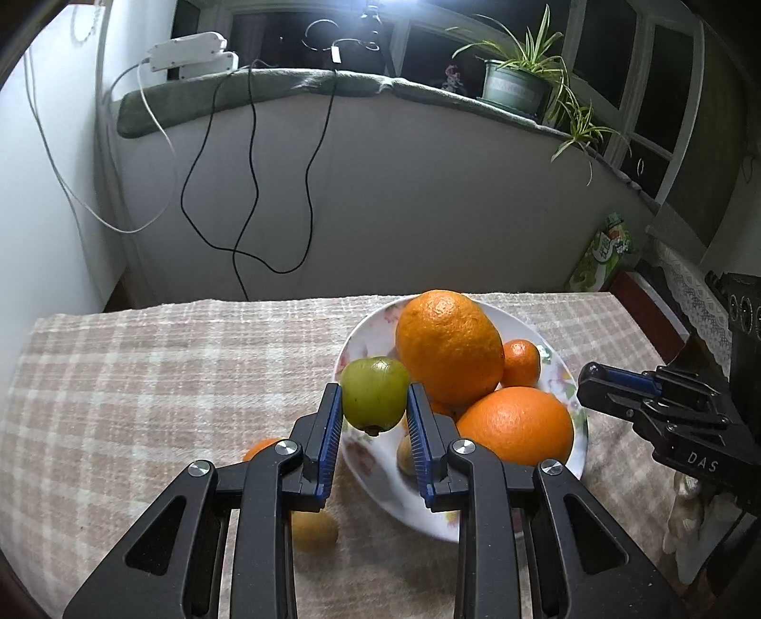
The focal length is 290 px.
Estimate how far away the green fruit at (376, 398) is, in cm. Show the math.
Actual size: about 3.2 cm
Edges: (372, 357), (381, 432)
Size in pixels = sqrt((381 - 372)^2 + (432 - 357)^2) = 76 px
Depth = focal length * actual size / size in pixels = 290 * 3.2 / 76 = 12.2 cm
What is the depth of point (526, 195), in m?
0.546
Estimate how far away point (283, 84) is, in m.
0.299
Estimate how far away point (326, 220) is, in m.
0.488
